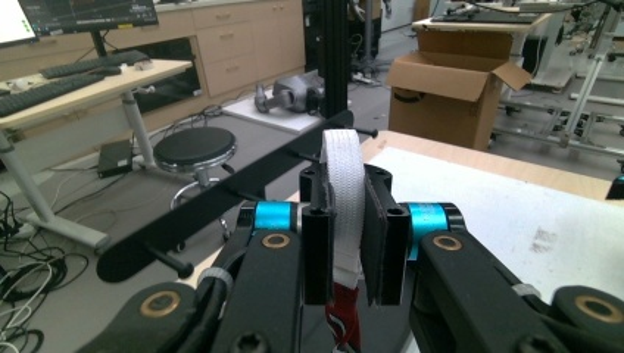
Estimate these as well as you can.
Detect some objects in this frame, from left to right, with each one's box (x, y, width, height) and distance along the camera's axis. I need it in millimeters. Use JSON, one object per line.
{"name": "black keyboard", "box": [0, 74, 104, 44], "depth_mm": 1022}
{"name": "white desk", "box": [0, 60, 191, 190], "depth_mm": 1369}
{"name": "black keyboard", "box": [40, 50, 109, 29], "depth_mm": 1541}
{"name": "wooden drawer cabinet", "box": [107, 10, 87, 39], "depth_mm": 2365}
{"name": "black round stool", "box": [153, 126, 82, 114], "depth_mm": 1194}
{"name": "wooden drawer cabinet", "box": [197, 22, 56, 43], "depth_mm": 2733}
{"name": "wooden drawer cabinet", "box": [205, 54, 51, 42], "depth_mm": 2922}
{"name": "wooden drawer cabinet", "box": [252, 0, 53, 79], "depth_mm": 3176}
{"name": "cardboard box", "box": [387, 31, 144, 119], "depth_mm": 1605}
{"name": "white desk", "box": [412, 15, 137, 17], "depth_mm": 1846}
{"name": "black keyboard", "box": [431, 10, 109, 15], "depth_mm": 1812}

